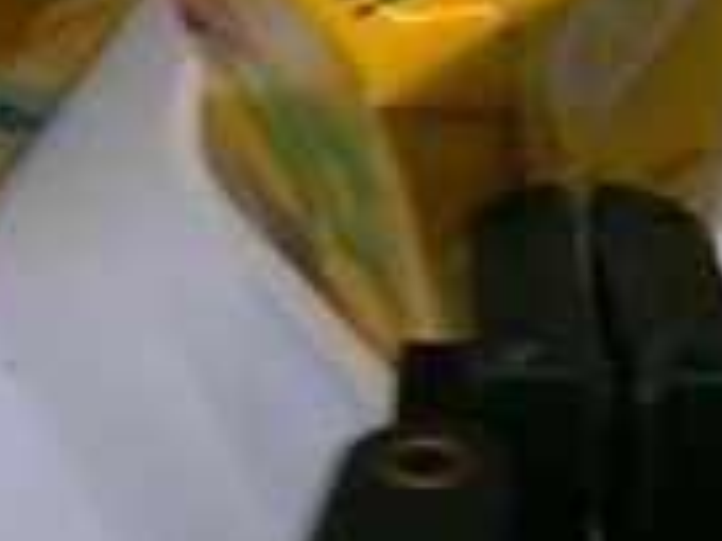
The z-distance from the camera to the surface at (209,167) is 16 cm.
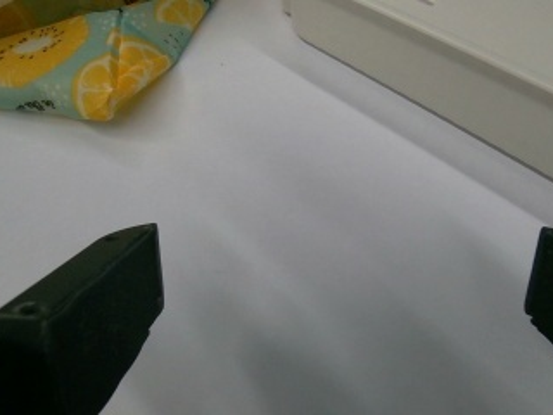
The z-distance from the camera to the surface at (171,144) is 17 cm.
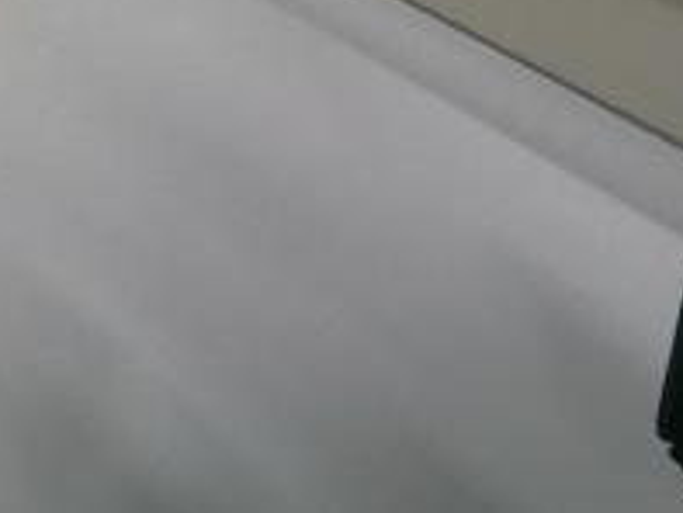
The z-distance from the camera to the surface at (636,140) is 17 cm.
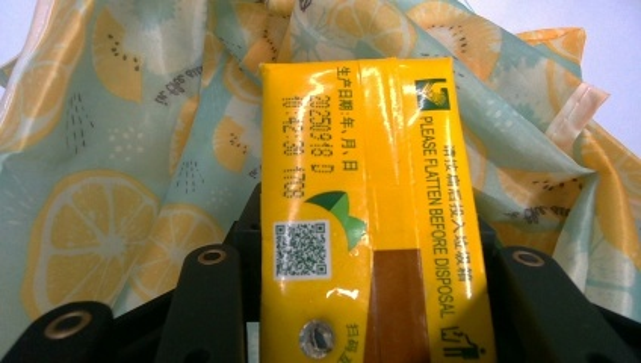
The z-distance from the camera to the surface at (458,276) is 7 cm.
